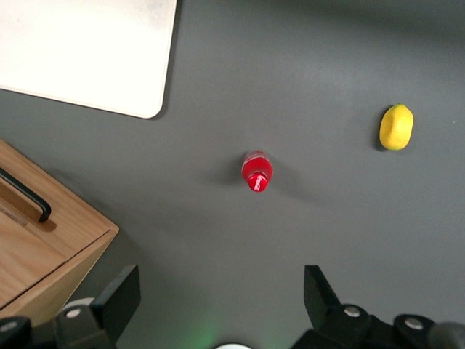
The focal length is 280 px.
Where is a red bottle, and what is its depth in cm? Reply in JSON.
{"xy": [257, 167], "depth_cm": 43.6}
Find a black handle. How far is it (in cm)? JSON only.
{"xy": [10, 179], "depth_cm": 48.0}
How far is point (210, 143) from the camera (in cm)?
57.9
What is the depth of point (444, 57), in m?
0.520
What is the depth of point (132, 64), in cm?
55.2
